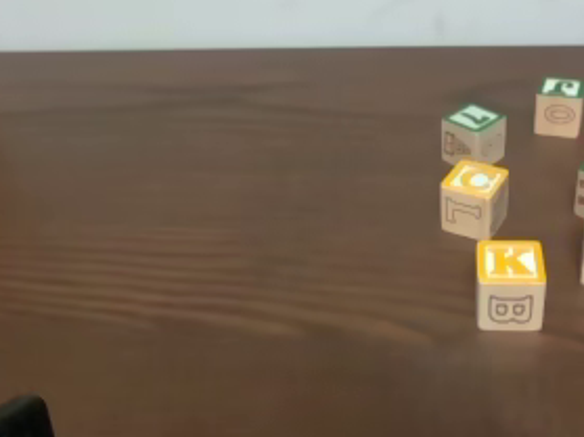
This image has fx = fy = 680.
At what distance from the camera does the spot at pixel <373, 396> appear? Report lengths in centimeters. The spot at pixel <373, 396> appears at a camera distance of 29.2 centimeters.
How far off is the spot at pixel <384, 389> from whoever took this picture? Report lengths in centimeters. The depth of the spot at pixel <384, 389> is 29.3 centimeters.
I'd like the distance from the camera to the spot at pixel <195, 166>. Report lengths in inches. Looking through the camera, the spot at pixel <195, 166> is about 18.6 inches away.
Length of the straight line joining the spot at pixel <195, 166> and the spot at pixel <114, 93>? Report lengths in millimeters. The distance of the spot at pixel <195, 166> from the spot at pixel <114, 93> is about 163 millimeters.
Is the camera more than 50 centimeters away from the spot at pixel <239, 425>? No
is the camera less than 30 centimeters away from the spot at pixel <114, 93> No
